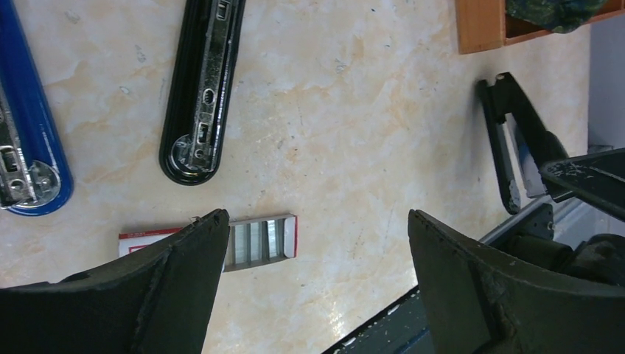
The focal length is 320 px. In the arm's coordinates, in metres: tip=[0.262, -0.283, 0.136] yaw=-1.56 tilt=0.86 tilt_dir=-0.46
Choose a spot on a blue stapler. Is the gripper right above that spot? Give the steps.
Blue stapler: pixel (35, 177)
Going straight down, the gripper lands at: (246, 183)
Offset right in the image ≈ -0.127 m
Offset up in the image ≈ 0.014 m
Image right, in the arm's axes = (cos(yaw), sin(yaw)) = (cos(-1.56), sin(-1.56)) = (0.011, -1.000)
Image up, in the arm's axes = (-sin(yaw), cos(yaw)) = (1.000, 0.011)
Move = offset right × image right + offset up × image up = -0.127 × (0.011, -1.000) + 0.014 × (1.000, 0.011) = (0.013, 0.127) m
New position = tip + move = (0.262, -0.283) + (0.013, 0.127) = (0.275, -0.156) m
Length of the move = √(0.013² + 0.127²) = 0.128 m
Lined up (within 0.02 m)? 0.128 ≥ 0.02, so no
